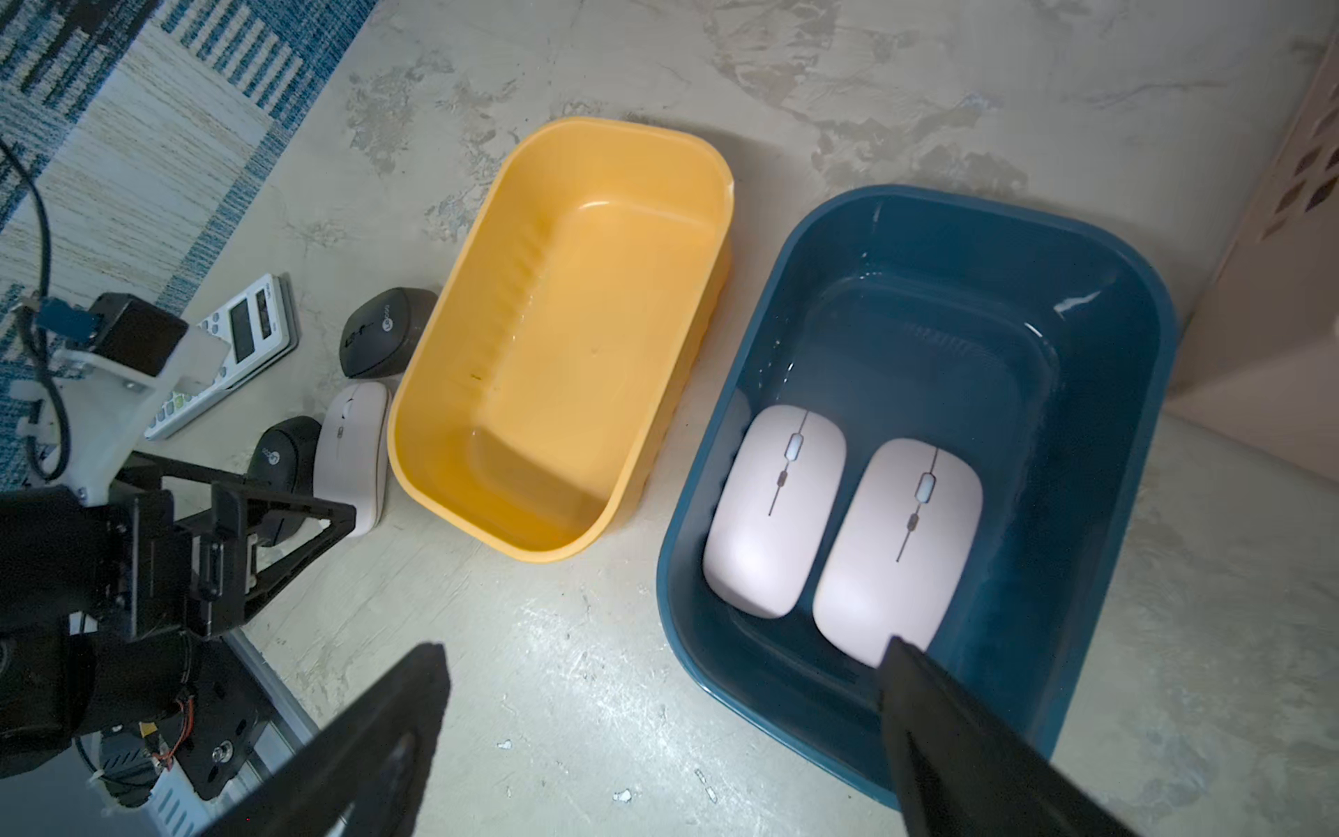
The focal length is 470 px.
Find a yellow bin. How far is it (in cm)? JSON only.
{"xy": [579, 325], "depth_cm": 34.3}
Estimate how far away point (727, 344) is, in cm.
31.2
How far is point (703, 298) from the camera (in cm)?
25.9
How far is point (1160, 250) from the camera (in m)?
0.257
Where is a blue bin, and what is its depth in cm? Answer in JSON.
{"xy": [941, 289], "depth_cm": 27.8}
